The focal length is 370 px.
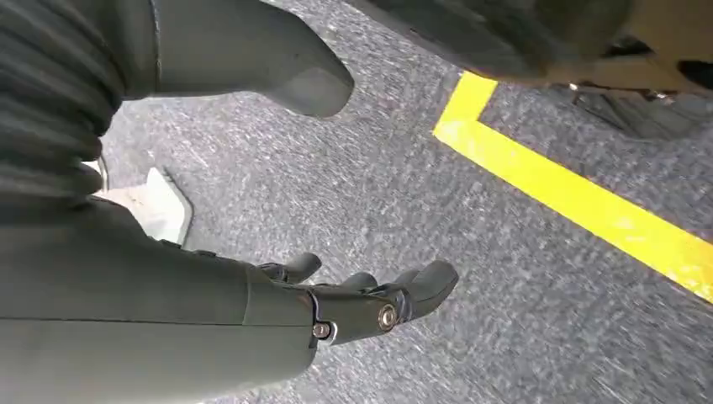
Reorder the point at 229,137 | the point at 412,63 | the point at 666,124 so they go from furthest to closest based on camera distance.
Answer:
the point at 229,137 > the point at 412,63 > the point at 666,124

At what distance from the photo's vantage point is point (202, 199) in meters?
1.149

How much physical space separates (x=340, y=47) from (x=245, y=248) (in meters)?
0.599

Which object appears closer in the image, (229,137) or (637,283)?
(637,283)

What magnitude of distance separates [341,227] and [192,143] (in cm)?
64.6

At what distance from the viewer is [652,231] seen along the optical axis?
0.489 meters

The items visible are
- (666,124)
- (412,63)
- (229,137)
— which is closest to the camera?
(666,124)

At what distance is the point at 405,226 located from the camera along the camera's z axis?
0.720m

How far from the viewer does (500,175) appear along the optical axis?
60.3 cm

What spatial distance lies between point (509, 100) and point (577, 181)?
0.164m

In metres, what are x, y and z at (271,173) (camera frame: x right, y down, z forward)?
(-0.223, -0.080, 0.944)

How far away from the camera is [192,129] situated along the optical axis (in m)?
1.151

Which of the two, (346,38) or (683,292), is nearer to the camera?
(683,292)

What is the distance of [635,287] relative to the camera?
0.506 meters

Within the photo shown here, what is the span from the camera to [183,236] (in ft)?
3.970

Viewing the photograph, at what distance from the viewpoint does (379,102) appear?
73.3 cm

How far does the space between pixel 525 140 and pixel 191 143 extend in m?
0.996

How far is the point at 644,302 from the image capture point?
1.644 feet

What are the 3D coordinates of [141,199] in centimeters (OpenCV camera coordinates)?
(-72.4, -1.9, 121.5)

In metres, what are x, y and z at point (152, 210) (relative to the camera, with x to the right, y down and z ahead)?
(-0.671, 0.020, 1.187)

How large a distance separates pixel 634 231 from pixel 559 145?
6.19 inches

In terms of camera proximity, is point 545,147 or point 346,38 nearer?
point 545,147

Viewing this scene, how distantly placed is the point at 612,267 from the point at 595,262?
0.021 meters
